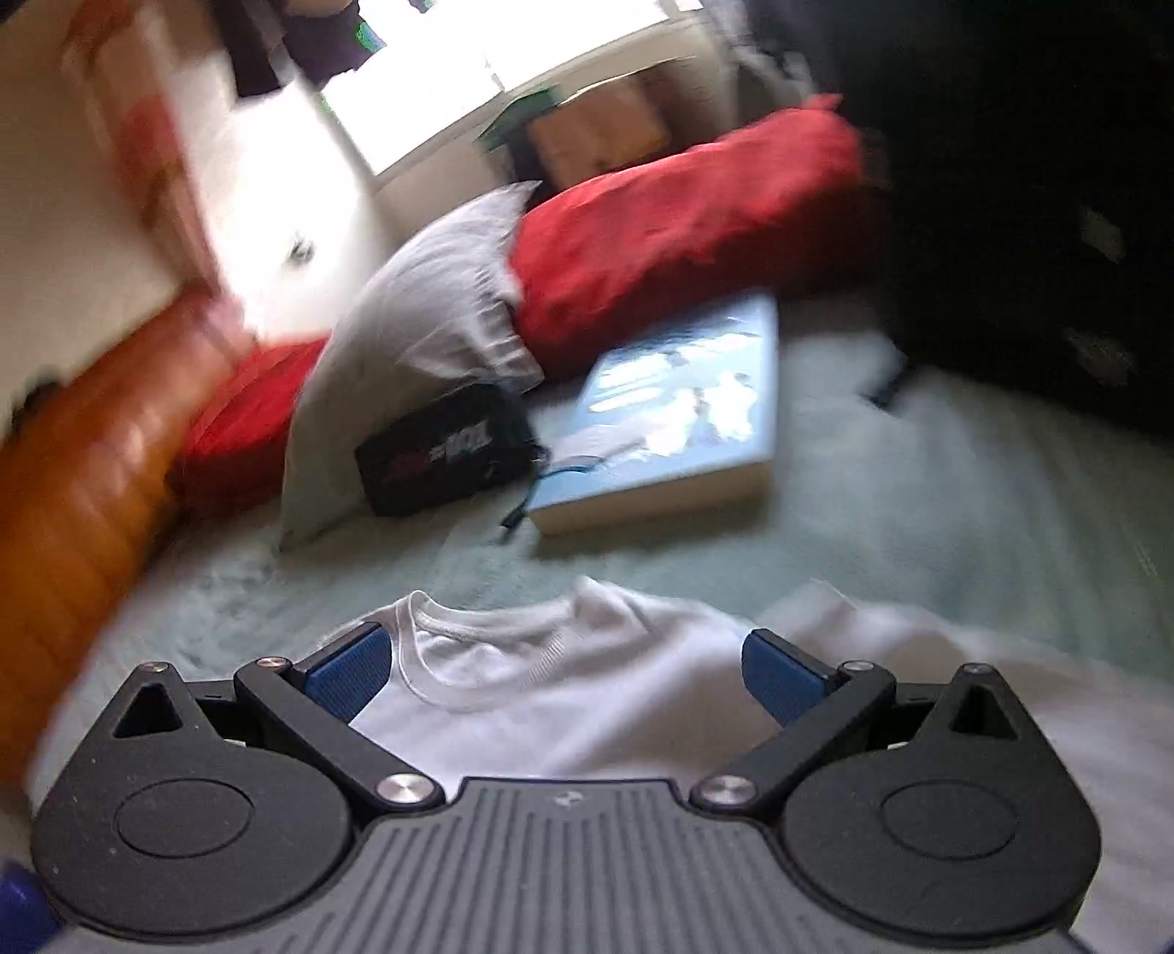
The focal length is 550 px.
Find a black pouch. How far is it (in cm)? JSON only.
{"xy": [470, 442], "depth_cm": 49.5}
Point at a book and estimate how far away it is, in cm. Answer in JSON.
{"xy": [670, 428], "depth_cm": 38.0}
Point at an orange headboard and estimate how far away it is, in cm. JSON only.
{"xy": [169, 369], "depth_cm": 123.1}
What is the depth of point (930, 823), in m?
0.043
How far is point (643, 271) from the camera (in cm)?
54.1
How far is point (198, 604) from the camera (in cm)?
65.7
